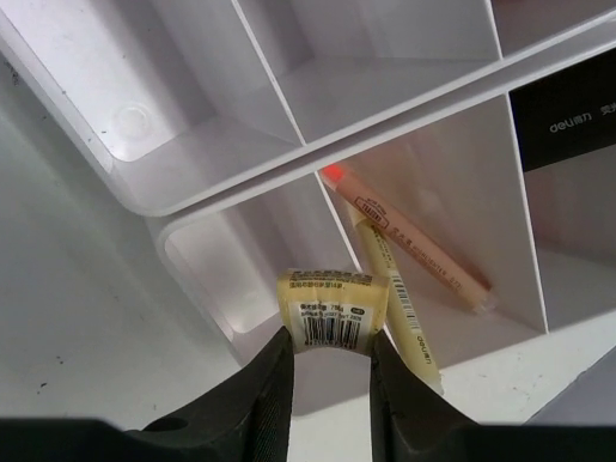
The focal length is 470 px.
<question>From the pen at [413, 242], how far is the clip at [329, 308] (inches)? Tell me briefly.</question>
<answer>Just about 2.5 in.</answer>
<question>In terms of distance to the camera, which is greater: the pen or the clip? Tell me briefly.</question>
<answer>It's the pen.</answer>
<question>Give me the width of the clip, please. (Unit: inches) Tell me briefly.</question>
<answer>Something like 1.2 in.</answer>
